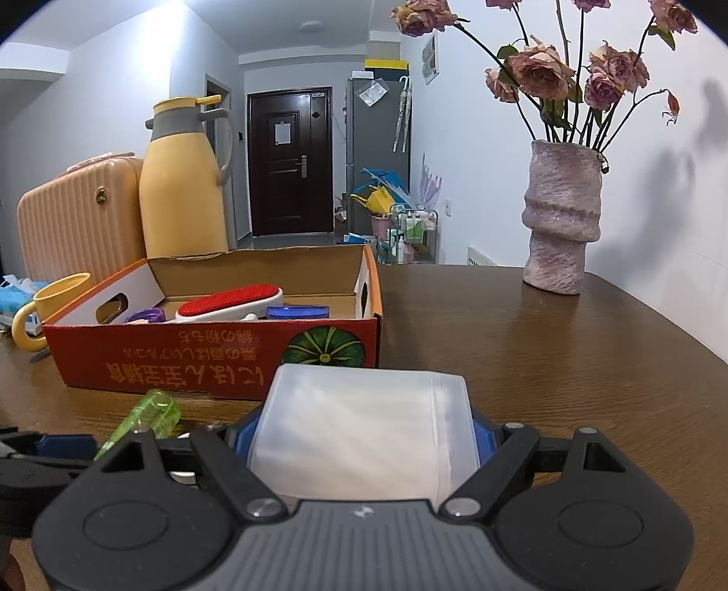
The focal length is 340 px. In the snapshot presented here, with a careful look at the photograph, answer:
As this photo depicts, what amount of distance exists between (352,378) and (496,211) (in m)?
1.249

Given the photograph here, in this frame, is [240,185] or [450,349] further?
[240,185]

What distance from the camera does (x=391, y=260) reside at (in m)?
2.211

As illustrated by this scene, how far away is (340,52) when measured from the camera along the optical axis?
129.32 inches

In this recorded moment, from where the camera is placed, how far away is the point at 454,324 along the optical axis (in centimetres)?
37.9

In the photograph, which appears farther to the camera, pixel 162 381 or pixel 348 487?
pixel 162 381

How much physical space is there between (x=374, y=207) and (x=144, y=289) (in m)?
2.362

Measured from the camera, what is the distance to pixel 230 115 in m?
0.400

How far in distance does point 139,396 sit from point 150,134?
2828mm

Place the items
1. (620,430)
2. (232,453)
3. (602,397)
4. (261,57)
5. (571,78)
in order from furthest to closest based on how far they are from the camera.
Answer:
(261,57) → (571,78) → (602,397) → (620,430) → (232,453)

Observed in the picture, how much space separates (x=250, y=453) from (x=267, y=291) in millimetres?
308

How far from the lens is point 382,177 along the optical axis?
2415 millimetres

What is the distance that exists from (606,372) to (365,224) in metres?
2.834

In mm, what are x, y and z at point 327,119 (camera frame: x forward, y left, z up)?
(3824, 496, 2740)

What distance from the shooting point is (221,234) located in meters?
0.486

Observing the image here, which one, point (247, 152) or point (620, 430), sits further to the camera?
point (247, 152)

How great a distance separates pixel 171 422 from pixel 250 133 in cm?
478.0

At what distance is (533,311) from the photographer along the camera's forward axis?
42.0 cm

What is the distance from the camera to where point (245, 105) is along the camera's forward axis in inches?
145.35

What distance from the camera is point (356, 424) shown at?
0.113 metres

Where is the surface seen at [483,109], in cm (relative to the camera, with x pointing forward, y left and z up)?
(113.3, -49.2, 91.1)

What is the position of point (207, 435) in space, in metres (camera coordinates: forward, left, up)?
(0.083, 0.043, -0.030)

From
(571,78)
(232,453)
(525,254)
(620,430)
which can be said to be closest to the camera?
(232,453)
